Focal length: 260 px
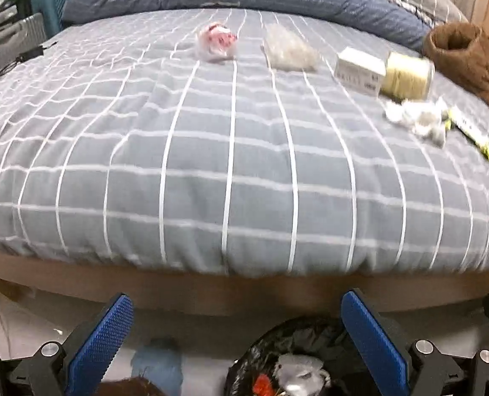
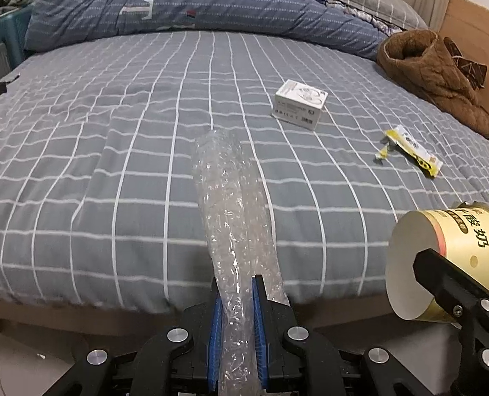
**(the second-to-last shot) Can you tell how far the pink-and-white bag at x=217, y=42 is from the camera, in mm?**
306 mm

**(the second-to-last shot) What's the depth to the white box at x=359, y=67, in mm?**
297 mm

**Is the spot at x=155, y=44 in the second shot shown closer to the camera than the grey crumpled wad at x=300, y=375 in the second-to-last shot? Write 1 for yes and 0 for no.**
0

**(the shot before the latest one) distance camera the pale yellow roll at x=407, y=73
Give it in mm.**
275 mm

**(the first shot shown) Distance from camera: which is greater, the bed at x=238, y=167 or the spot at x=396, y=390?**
the bed at x=238, y=167

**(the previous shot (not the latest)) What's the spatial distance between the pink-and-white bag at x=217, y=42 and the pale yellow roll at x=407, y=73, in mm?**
260 mm

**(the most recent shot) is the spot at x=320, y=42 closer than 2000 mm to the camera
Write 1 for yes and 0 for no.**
1

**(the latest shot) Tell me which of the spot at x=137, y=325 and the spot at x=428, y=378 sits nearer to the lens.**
the spot at x=137, y=325

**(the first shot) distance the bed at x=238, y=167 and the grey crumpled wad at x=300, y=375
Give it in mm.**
468 mm

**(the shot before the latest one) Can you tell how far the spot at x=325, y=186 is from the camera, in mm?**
190 mm

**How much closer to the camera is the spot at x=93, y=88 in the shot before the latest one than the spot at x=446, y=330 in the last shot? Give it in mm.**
378 mm

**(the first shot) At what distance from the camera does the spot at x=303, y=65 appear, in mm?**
325 mm

